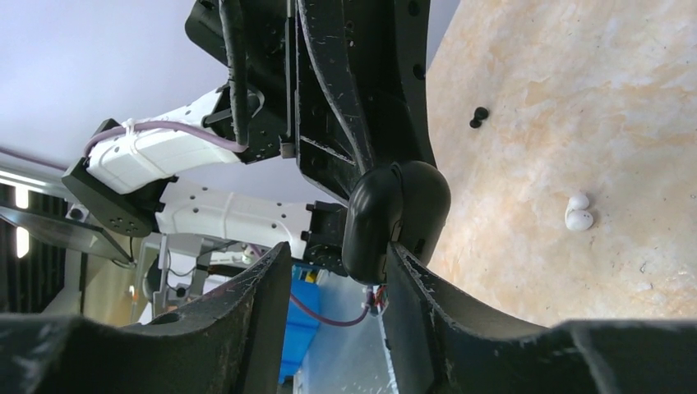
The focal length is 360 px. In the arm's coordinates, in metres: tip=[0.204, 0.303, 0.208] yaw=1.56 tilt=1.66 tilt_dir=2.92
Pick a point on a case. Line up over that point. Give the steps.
Case: pixel (394, 215)
Where the gripper would land: (348, 251)
Error right in the image ≈ 0.026 m
Error up in the image ≈ -0.002 m
Image right, in the arm's axes = (cos(yaw), sin(yaw)) = (cos(1.56), sin(1.56)) = (0.011, 1.000)
Image up, in the arm's axes = (-sin(yaw), cos(yaw)) = (-1.000, 0.011)
Move = error right · image right + error up · image up = 0.026 · (0.011, 1.000) + (-0.002) · (-1.000, 0.011) = (0.002, 0.026) m
New position = tip + move = (0.204, 0.303) + (0.002, 0.026) = (0.206, 0.329) m
Distance to move = √(0.002² + 0.026²) = 0.026 m
Lined up already (within 0.02 m)? 0.026 ≥ 0.02, so no
